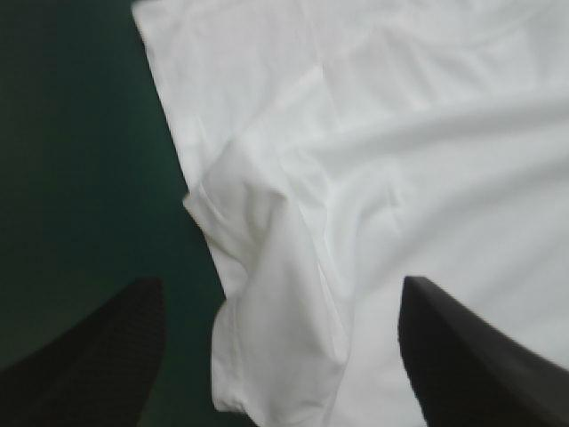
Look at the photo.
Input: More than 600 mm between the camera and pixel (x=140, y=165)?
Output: no
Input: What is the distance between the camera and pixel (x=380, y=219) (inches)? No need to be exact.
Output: 13 in
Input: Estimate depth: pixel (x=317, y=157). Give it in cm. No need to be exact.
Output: 32 cm
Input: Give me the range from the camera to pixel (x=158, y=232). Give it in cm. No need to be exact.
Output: 30 cm
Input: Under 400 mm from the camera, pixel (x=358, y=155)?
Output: yes
